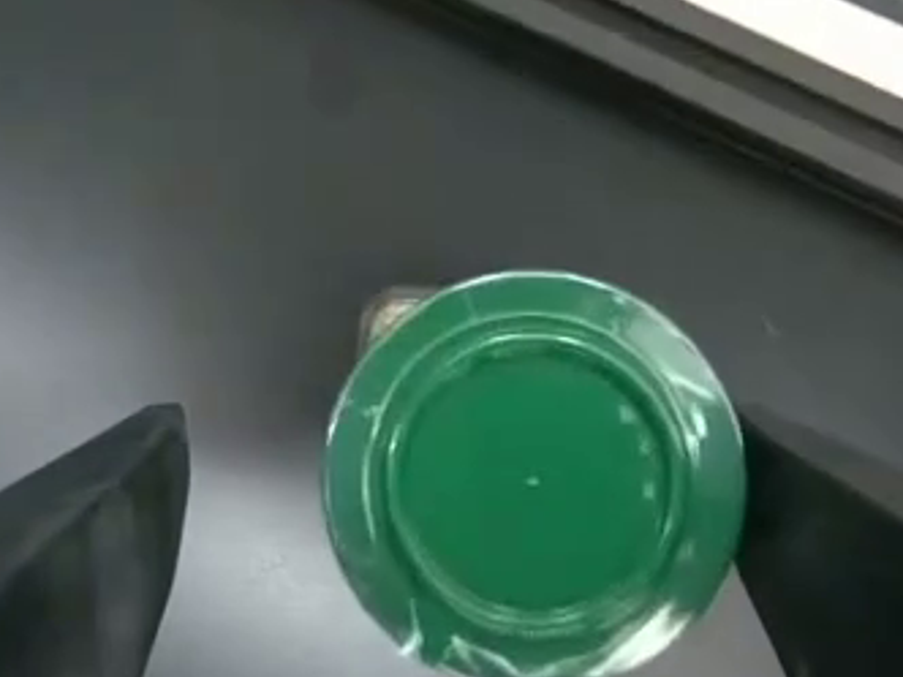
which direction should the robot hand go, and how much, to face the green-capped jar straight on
Right 0 cm, up 1 cm.
